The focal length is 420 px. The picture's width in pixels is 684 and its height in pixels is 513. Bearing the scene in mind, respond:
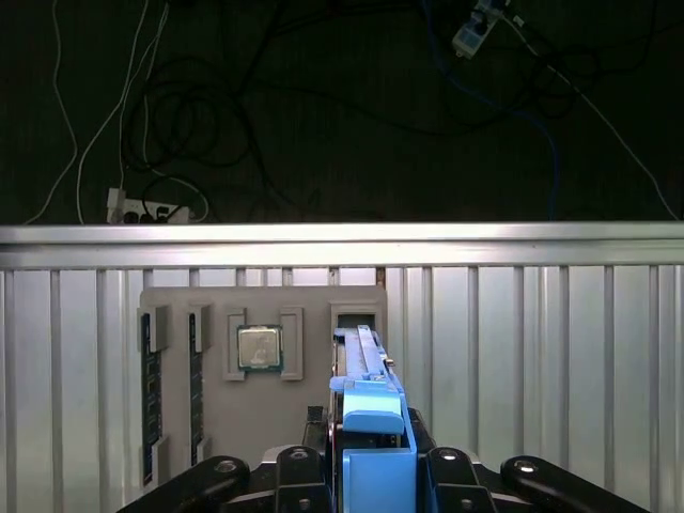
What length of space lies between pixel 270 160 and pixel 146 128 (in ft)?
1.204

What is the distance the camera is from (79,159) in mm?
1196

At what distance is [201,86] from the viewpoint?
1.198 meters

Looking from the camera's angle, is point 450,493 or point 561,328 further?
point 561,328

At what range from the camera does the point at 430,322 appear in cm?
36.6

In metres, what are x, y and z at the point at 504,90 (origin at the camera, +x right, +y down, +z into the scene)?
(0.469, -0.495, 1.209)

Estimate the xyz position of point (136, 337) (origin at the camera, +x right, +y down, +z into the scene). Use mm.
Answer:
(-177, 65, 361)

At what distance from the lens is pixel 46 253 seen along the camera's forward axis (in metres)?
0.359

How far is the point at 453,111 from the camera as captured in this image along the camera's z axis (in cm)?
120.9

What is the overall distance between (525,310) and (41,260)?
1.378ft

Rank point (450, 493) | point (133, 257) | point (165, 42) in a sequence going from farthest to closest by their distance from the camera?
point (165, 42) > point (133, 257) > point (450, 493)

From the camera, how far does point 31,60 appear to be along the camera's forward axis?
119.6cm

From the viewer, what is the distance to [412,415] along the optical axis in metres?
0.140

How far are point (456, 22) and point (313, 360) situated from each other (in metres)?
1.194

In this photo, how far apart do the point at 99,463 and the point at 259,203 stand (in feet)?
2.980

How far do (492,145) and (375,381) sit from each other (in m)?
1.208

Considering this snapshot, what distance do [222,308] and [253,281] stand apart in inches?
1.33

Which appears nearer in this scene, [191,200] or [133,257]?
[133,257]

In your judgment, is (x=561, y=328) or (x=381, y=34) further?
(x=381, y=34)

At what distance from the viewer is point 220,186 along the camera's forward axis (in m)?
1.201

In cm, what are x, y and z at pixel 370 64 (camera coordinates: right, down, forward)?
(8.1, -56.4, 120.1)

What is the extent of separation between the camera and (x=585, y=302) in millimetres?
367

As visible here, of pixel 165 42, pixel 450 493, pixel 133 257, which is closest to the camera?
pixel 450 493
